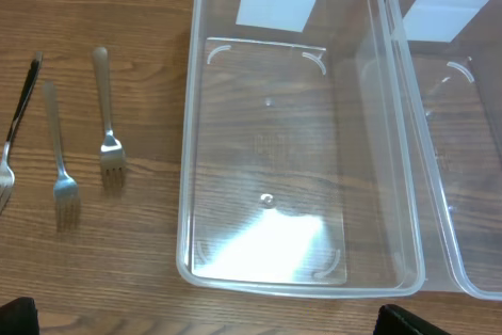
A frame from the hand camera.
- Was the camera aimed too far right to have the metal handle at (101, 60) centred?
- yes
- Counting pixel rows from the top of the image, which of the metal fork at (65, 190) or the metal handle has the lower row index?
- the metal handle
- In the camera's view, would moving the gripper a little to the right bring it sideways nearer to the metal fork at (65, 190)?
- no
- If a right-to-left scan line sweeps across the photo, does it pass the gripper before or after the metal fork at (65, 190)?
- before
